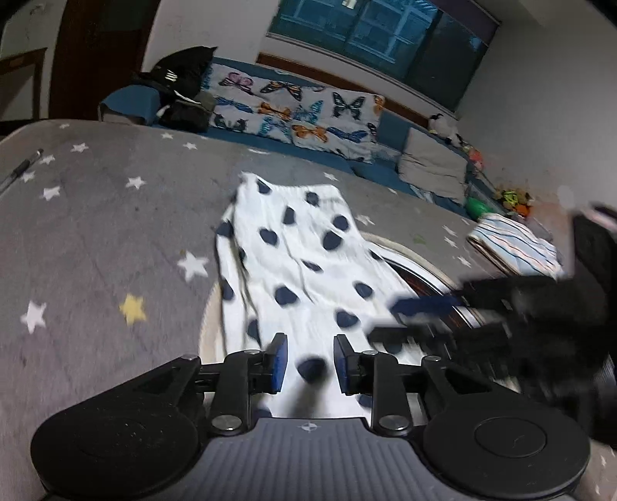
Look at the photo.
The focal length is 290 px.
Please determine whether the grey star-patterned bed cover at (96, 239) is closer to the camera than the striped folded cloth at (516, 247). yep
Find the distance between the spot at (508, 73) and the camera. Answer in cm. 175.0 cm
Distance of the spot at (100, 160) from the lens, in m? 0.257 m
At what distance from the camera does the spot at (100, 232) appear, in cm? 18.8 cm
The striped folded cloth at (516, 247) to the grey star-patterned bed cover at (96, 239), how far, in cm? 63.3 cm
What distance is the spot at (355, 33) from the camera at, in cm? 192.2 cm
